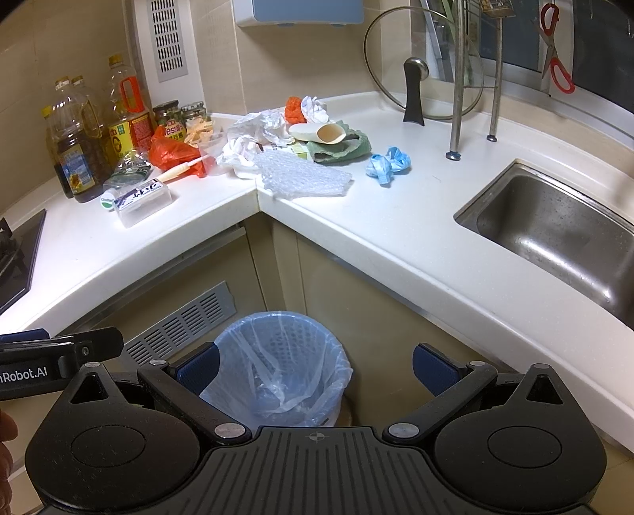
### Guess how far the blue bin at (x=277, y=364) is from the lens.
~0.604 m

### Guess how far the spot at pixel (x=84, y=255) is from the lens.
~0.329 m

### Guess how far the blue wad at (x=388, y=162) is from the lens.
~0.371 m

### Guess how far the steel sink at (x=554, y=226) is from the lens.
~0.469 m

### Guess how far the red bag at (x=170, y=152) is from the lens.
~0.457 m

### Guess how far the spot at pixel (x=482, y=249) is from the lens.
~0.274 m

